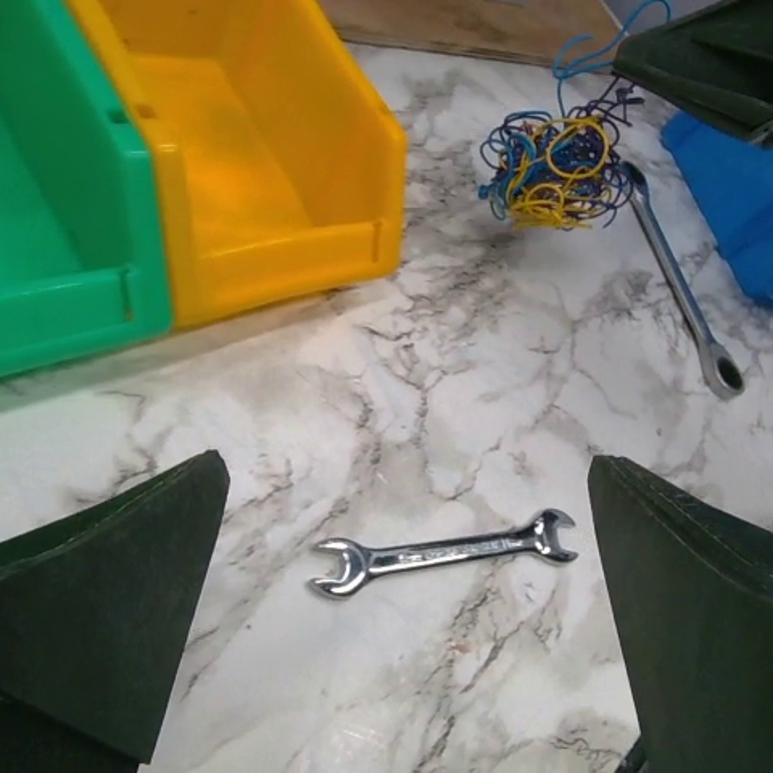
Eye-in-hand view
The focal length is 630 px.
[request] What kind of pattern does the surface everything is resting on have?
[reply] Grey marble-like veining
[request] What distance along the pointing axis separates the jaws from the small steel wrench at column 442, row 558? A rough figure will do.
[reply] 47 mm
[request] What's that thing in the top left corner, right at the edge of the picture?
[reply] A green plastic bin
[request] Give the horizontal offset in the image from the fingertips to the small steel wrench at column 442, row 558. A rough figure will do.
[reply] right by 8 mm
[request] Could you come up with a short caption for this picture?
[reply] Tools and bins on a workbench
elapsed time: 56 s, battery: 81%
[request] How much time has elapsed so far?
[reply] 56 seconds have elapsed.
